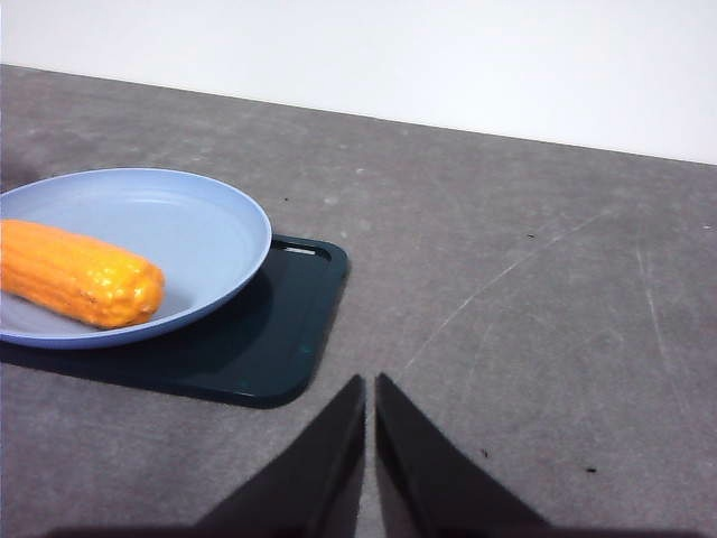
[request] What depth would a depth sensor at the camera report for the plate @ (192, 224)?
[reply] 40 cm, roughly.
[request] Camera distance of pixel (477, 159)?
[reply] Maybe 60 cm.
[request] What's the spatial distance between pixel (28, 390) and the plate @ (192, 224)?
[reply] I'd say 17 cm.
